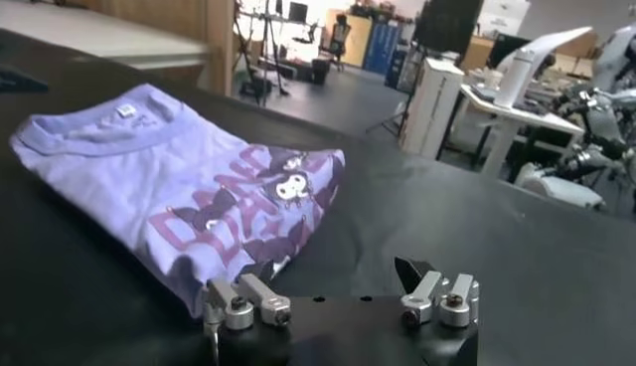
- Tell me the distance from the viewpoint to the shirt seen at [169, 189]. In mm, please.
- 261 millimetres
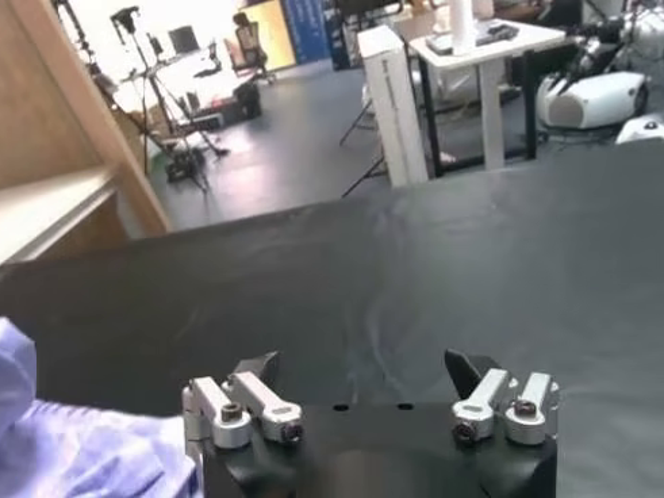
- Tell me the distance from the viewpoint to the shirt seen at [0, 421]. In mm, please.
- 289 millimetres
